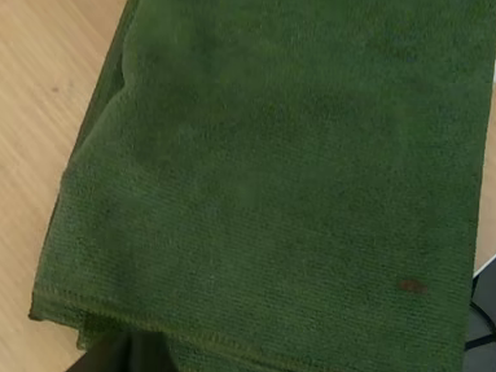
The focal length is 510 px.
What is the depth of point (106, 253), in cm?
24.1
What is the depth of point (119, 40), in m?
0.273
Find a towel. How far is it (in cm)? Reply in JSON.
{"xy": [282, 151], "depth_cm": 26.3}
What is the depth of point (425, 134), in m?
0.269
